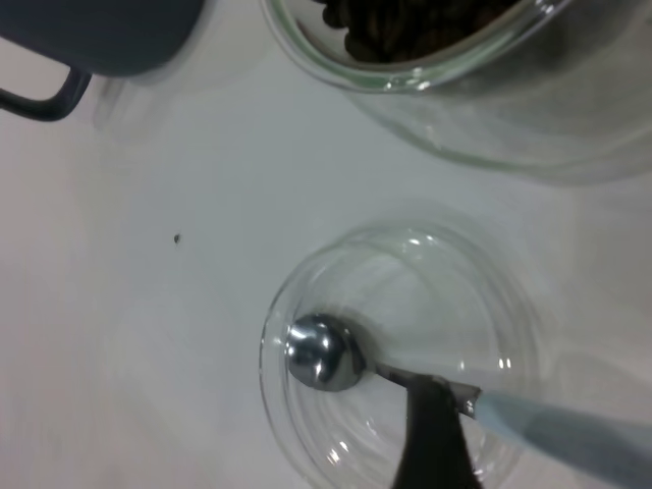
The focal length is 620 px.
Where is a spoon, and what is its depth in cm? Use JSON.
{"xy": [327, 356], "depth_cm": 20.2}
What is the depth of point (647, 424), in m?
0.153
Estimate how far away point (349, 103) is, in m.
0.214
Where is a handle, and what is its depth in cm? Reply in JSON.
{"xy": [607, 448], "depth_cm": 16.0}
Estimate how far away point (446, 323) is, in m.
0.189
